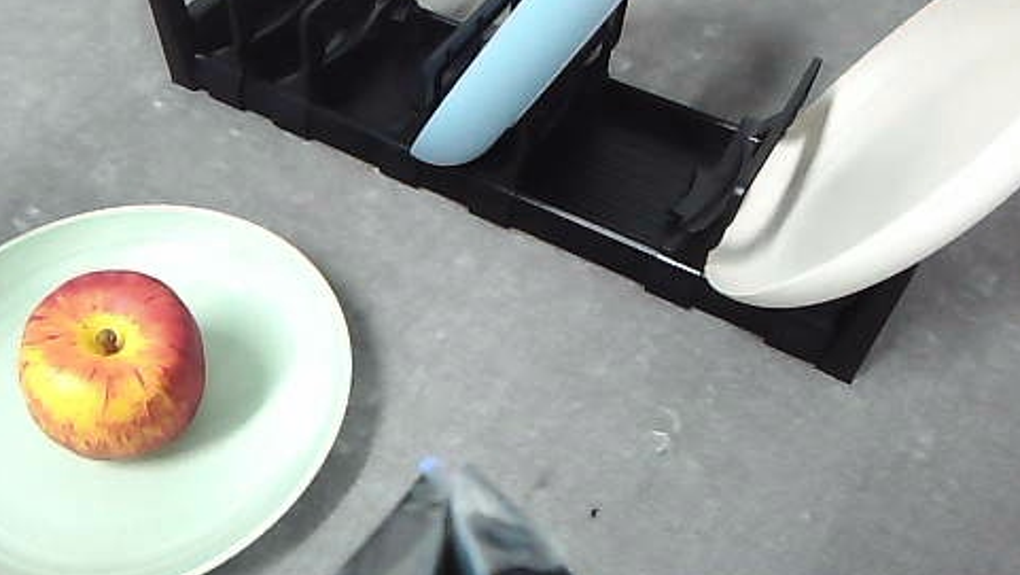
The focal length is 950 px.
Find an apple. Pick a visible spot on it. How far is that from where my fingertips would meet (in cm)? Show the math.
Where the fingertips would meet: at (448, 495), depth ≈ 13.4 cm
Apple: at (109, 355), depth ≈ 36.7 cm
Ahead = object depth − fingertip depth = 36.7 − 13.4 = 23.3 cm
Right of the fingertips ≈ -13.0 cm
Down from the fingertips ≈ -0.9 cm
Distance = √(ahead² + right² + down²) = √(23.3² + (-13.0)² + (-0.9)²) = 26.7 cm
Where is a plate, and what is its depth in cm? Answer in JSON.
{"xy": [24, 525], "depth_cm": 38.2}
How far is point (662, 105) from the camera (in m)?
0.51
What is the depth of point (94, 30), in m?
0.58
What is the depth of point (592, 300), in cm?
45.8
